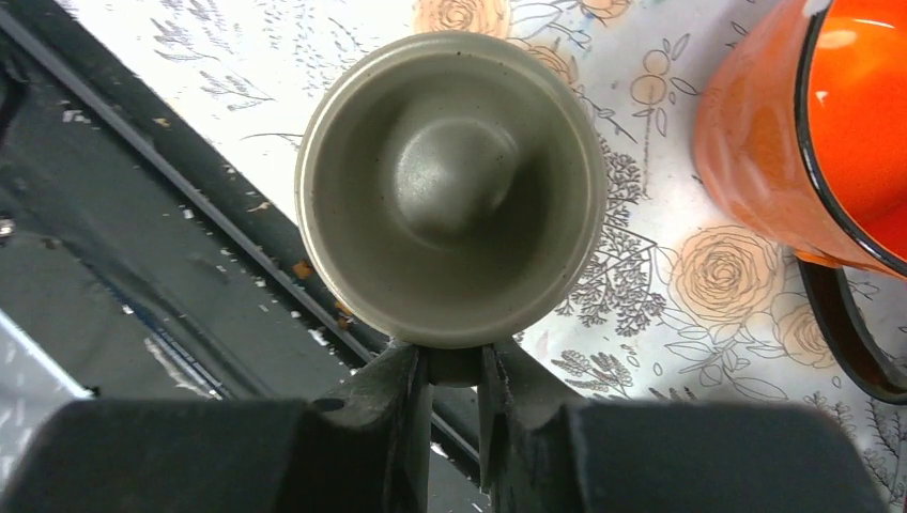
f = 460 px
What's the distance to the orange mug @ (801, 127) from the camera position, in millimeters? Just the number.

94

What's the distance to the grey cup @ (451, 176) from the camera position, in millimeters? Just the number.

137

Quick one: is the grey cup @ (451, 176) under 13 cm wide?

Yep.

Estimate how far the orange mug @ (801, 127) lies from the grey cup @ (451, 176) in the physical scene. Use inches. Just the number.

3.3

